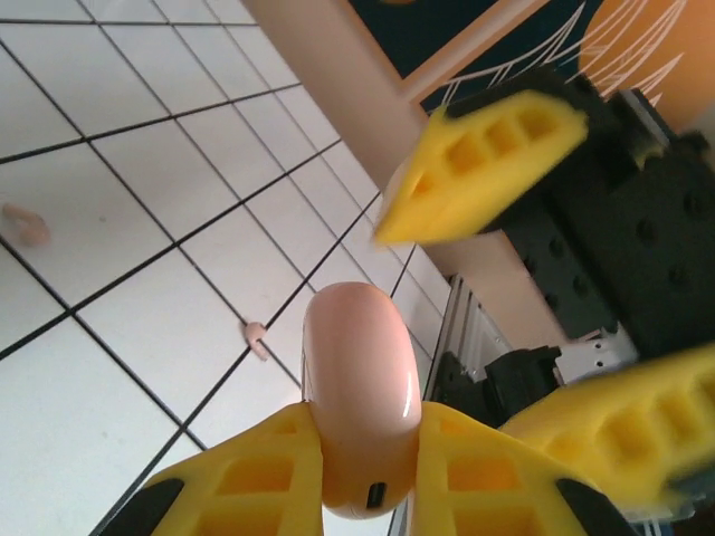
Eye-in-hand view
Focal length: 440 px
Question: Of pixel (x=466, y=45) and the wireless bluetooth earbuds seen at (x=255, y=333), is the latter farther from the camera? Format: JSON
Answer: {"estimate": false}

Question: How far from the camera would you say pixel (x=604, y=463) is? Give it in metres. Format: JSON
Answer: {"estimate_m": 0.096}

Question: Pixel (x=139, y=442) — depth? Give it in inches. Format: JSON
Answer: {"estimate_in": 10.2}

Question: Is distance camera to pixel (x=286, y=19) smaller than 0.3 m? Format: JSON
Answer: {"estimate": false}

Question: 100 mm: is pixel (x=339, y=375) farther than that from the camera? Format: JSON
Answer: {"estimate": false}

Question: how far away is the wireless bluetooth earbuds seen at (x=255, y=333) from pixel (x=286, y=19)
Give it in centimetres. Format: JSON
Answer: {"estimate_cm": 54.2}

